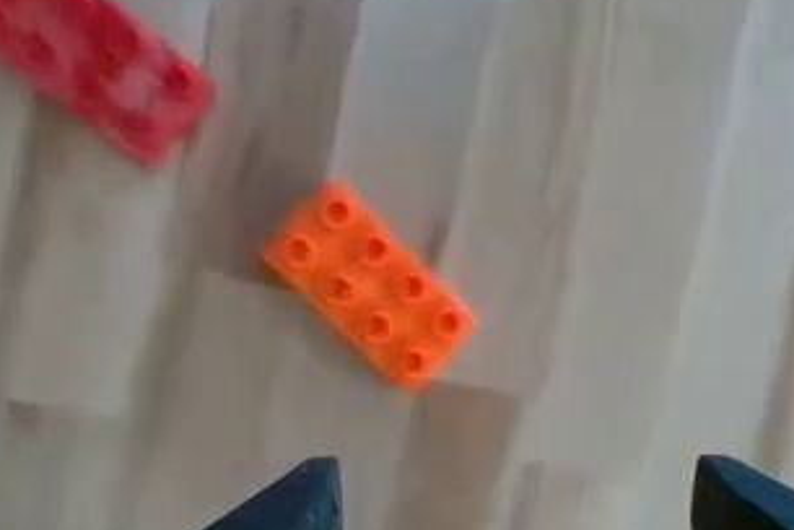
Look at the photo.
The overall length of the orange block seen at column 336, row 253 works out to 63 millimetres.
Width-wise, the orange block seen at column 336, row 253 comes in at 32 millimetres.
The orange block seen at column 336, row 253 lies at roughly 249 millimetres from the camera.
